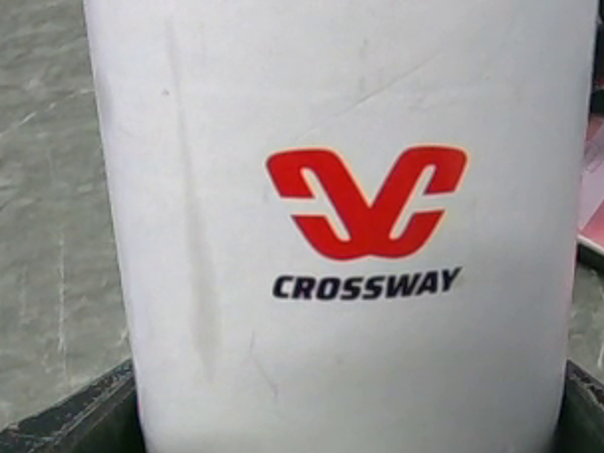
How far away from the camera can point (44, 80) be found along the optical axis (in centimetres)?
58.5

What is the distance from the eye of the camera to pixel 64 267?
49.1 cm

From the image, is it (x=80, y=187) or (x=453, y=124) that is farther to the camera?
(x=80, y=187)

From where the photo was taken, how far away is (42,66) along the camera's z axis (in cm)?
59.4

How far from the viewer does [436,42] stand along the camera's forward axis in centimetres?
7.6

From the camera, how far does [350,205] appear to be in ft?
0.27

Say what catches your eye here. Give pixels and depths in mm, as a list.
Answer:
- long white tube [340, 92]: 77 mm

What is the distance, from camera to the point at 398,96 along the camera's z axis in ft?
0.25

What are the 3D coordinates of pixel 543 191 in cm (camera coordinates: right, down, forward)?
(2.8, -0.4, 8.8)

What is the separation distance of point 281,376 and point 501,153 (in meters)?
0.04

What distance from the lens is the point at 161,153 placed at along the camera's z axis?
0.09 m

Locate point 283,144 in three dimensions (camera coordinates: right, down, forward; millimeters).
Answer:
(-2, -8, 80)

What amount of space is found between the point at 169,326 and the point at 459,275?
0.04 metres

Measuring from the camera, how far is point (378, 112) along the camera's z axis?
7.8cm

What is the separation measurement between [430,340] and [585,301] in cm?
37.5

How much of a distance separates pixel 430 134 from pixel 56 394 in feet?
1.34

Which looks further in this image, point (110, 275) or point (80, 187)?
point (80, 187)

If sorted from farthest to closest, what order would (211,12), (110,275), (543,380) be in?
(110,275) → (543,380) → (211,12)
